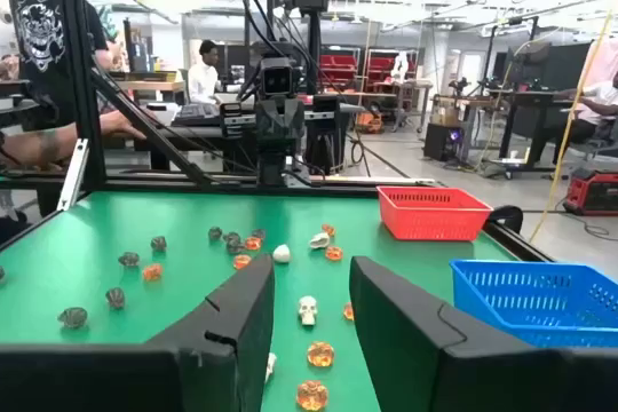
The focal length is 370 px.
(1) depth from camera for the white skull at 309,304
(Unit: millimeters)
Solution: 413 mm
(2) For the tool to point directly at the white skull at 309,304, does it move up or down in the camera picture?
Solution: down
